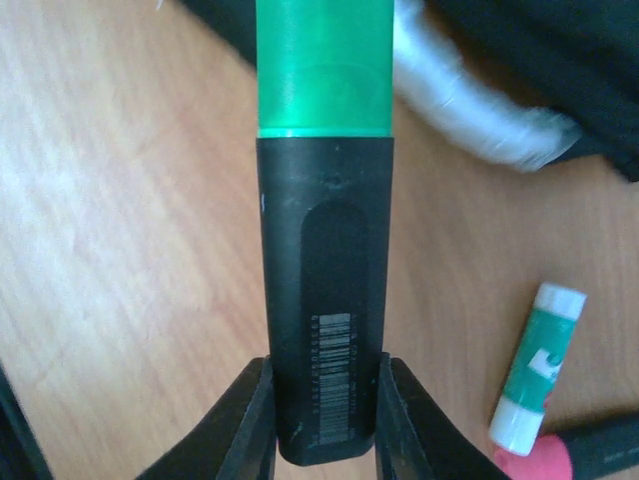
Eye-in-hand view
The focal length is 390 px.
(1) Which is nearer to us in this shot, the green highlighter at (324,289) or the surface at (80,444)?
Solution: the green highlighter at (324,289)
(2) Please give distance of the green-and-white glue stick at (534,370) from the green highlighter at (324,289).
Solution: 15.9 centimetres
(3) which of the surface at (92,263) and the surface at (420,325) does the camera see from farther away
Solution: the surface at (420,325)
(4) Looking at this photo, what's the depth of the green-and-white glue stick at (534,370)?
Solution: 18.6 centimetres
